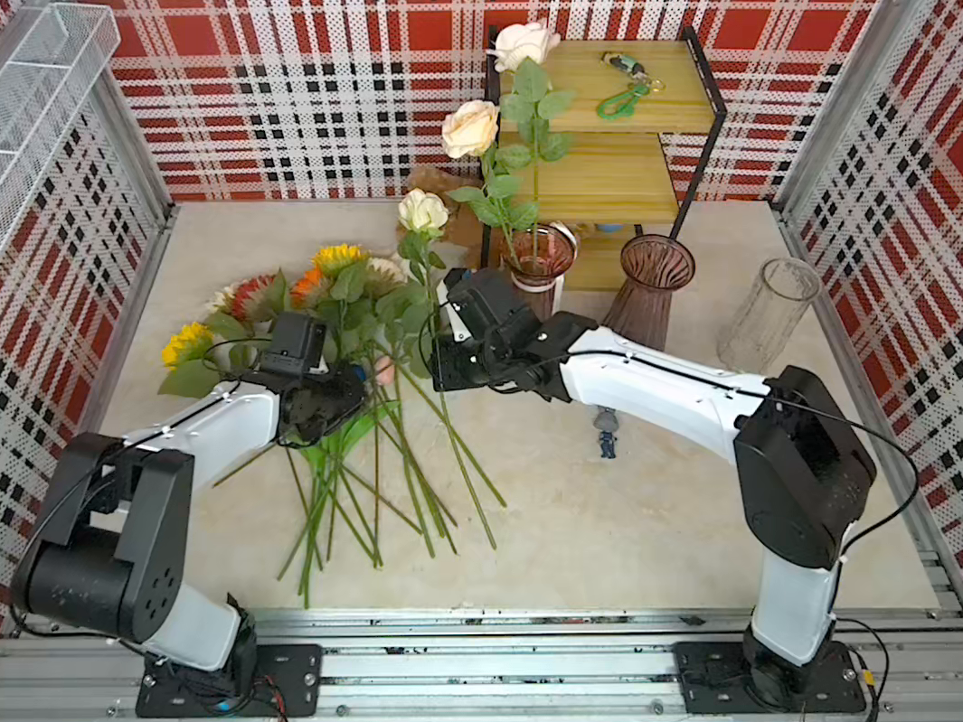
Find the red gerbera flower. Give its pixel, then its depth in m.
(251, 300), 0.988 m
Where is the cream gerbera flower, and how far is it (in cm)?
(222, 298), 103.1 cm
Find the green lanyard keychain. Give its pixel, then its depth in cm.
(618, 106), 87.4 cm
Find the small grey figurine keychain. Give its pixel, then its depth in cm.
(607, 421), 94.8 cm
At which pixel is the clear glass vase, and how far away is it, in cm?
(782, 293), 86.7 cm
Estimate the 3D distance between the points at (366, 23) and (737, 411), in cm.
77.3
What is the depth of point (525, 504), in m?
0.886
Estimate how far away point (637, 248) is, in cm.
91.0
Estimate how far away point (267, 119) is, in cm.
115.5
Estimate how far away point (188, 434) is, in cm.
53.4
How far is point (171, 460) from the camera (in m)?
0.478
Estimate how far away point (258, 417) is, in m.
0.633
